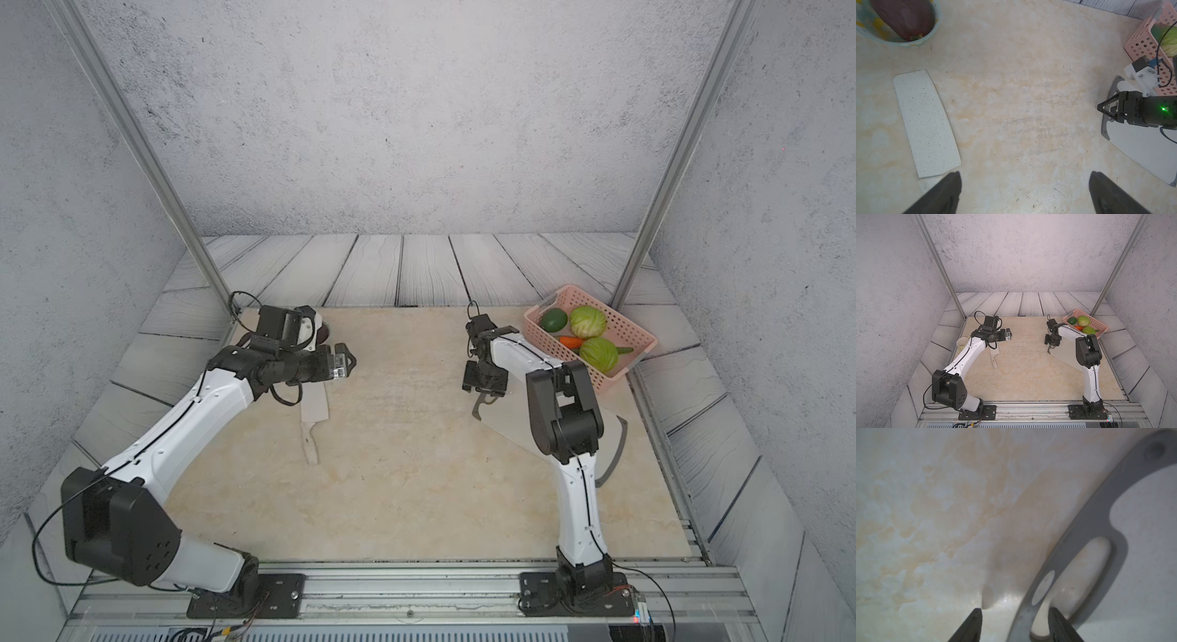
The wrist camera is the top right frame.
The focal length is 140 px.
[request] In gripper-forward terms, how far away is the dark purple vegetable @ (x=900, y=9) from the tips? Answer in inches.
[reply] 7
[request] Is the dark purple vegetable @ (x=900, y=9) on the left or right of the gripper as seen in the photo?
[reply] left
